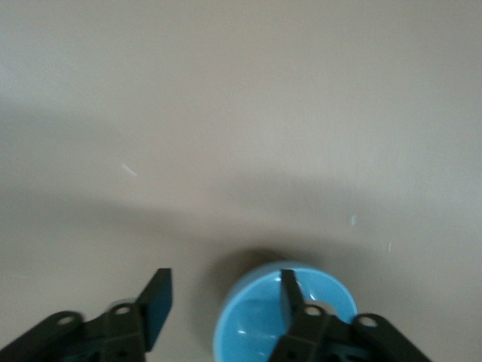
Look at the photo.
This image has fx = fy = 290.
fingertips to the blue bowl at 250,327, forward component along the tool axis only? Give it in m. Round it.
Roughly 0.10 m.
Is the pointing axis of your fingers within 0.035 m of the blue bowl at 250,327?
No.
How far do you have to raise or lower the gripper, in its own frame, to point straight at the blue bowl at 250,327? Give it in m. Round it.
0.08 m down.
